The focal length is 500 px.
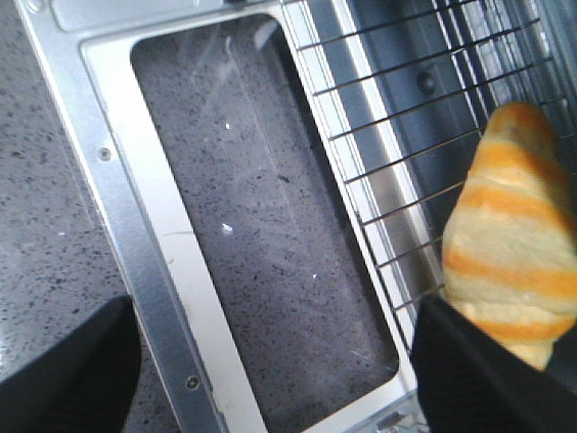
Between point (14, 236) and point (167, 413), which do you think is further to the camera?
point (167, 413)

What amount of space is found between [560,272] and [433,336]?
16.8 cm

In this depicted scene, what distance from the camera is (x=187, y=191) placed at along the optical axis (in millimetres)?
282

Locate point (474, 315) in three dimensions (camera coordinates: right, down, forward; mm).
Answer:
(93, 49, 254)

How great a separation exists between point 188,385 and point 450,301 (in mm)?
139

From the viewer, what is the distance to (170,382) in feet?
0.796

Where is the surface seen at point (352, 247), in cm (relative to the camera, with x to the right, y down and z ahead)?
(4.1, 2.0, 32.4)

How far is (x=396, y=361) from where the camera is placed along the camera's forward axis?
0.984ft

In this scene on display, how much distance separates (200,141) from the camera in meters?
0.293

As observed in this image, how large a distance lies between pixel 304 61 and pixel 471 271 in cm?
14.7

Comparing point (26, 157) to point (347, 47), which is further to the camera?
point (347, 47)

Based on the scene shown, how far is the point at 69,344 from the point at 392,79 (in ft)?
0.887

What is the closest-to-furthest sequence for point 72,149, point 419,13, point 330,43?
1. point 72,149
2. point 330,43
3. point 419,13

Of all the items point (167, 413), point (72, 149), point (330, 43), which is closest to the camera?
point (72, 149)

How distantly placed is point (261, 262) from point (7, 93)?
6.38 inches

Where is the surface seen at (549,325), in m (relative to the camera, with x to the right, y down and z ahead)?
(0.123, 0.051, 0.241)

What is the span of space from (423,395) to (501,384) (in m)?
0.035

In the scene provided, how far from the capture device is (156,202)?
255 mm

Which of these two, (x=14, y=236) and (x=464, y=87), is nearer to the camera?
(x=14, y=236)

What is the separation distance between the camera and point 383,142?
307 millimetres

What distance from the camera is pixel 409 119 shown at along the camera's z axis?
32.0cm

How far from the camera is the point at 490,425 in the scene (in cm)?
8.0

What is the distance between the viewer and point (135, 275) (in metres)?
0.242
